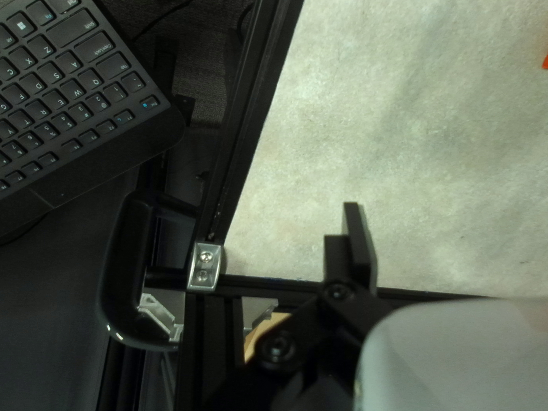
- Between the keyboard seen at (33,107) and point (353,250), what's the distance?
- Roughly 36.2 cm in a straight line.
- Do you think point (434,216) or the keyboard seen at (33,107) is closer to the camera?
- Point (434,216), it seems.
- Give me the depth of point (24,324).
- It's about 60.5 cm away.
